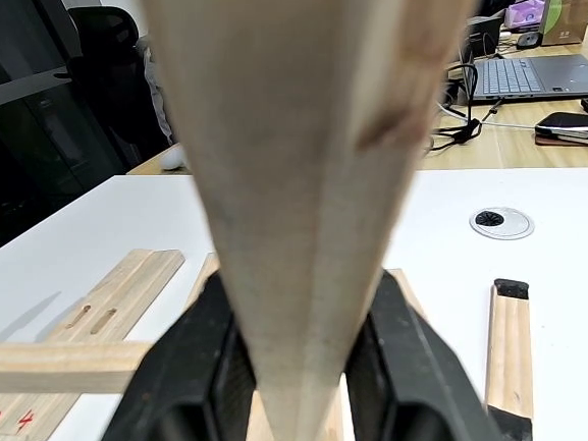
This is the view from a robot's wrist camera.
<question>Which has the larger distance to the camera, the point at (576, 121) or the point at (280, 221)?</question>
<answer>point at (576, 121)</answer>
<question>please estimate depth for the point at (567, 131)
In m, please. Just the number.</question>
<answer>0.421</answer>
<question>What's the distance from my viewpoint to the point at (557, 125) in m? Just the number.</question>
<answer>0.438</answer>
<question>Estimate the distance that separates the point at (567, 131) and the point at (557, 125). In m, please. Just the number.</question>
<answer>0.022</answer>
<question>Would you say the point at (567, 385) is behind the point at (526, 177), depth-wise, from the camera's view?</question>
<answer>No.</answer>
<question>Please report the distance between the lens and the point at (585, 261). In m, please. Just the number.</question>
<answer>0.243</answer>
